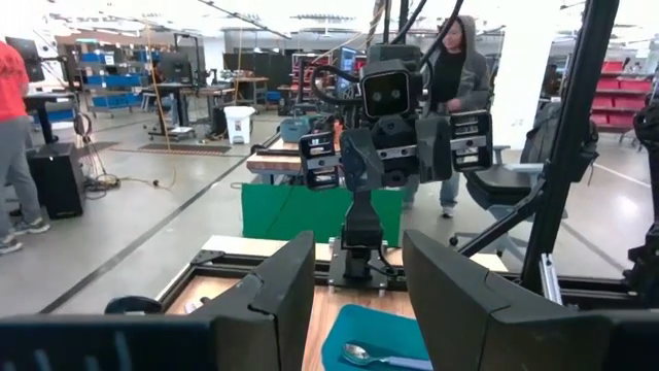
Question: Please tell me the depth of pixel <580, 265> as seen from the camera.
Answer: The depth is 95.3 in.

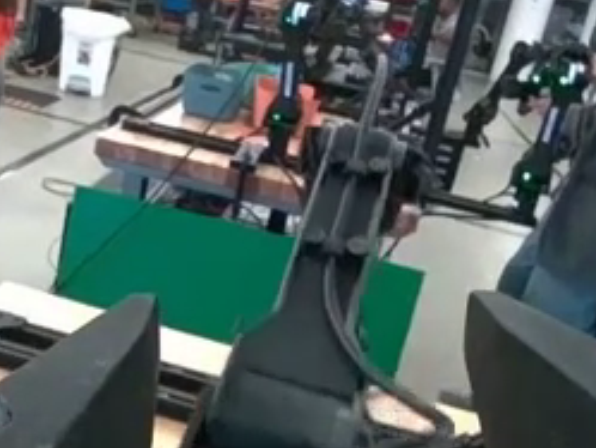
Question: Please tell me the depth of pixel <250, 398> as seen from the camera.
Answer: The depth is 13.3 in.

